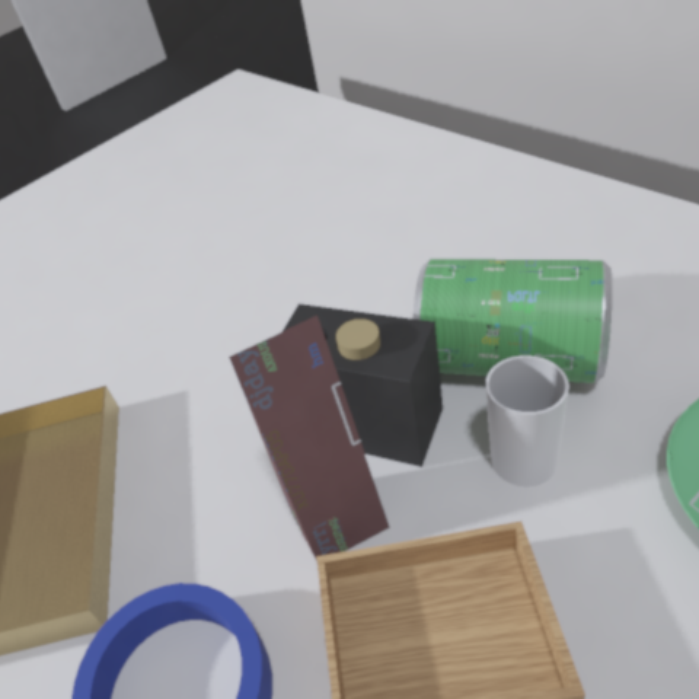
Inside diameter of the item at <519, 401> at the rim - 0.04 m
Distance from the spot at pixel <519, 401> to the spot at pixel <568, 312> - 0.06 m
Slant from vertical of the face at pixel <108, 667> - 0 degrees
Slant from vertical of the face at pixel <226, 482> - 90 degrees
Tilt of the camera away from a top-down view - 46 degrees
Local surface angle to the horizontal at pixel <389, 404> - 90 degrees
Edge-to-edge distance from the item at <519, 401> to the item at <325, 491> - 0.07 m
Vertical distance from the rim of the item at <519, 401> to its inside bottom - 0.06 m
